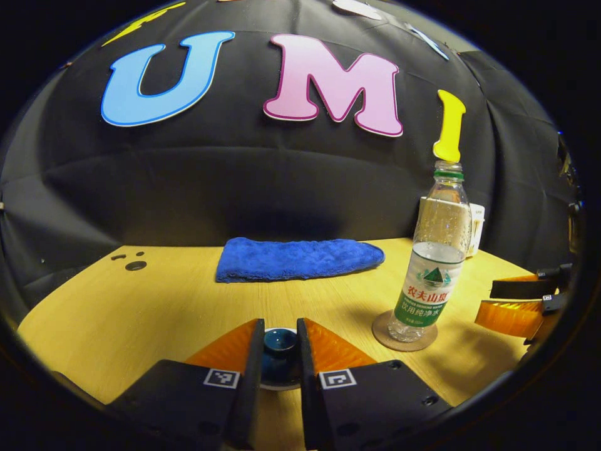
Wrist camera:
(1) Is the spot at x=190, y=341 at less than 20 inches from the camera?
Solution: yes
(2) Is the spot at x=222, y=134 farther from the camera than the spot at x=386, y=265, or is it the other way around? Reply in plain English.
Solution: The spot at x=386, y=265 is further.
(3) Which of the spot at x=197, y=339 and the spot at x=288, y=77 is the camera farther from? Reply in plain English.
Solution: The spot at x=288, y=77 is more distant.
(4) is the spot at x=240, y=214 further away than 30 inches from cam
Solution: no
(5) How much distance separates the camera from the spot at x=176, y=337 (inches)? No need to be exact. Reply in plain English.
Solution: 7 inches from the camera.
(6) Now find how far the spot at x=386, y=265 is from the spot at x=197, y=339. In inches, please. No need to be exact. Reply in plain English.
Solution: ~16 inches
(7) Between the spot at x=288, y=77 and the spot at x=240, y=214, what's the distance (inches)? No need to be exact. Reply in plain English.
Solution: About 14 inches apart.
